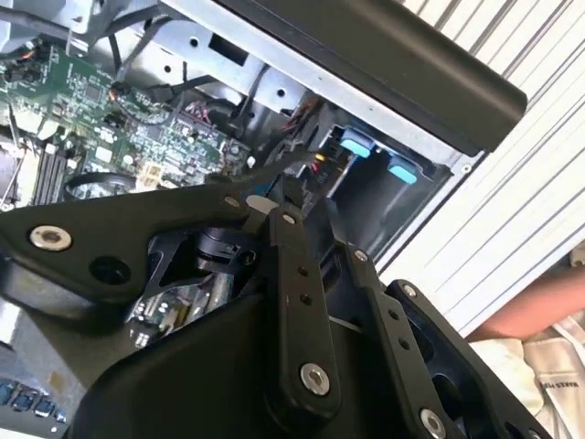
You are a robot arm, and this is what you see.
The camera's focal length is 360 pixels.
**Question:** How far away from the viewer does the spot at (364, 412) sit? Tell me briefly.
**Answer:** The depth is 0.069 m.

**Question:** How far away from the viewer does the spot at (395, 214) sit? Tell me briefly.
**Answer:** The depth is 0.238 m.

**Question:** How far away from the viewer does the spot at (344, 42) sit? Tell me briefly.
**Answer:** The depth is 0.156 m.

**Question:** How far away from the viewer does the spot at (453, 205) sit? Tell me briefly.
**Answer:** The depth is 0.391 m.

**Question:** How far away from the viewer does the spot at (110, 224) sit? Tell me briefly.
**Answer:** The depth is 0.077 m.

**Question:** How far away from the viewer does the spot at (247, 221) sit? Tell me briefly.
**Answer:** The depth is 0.113 m.

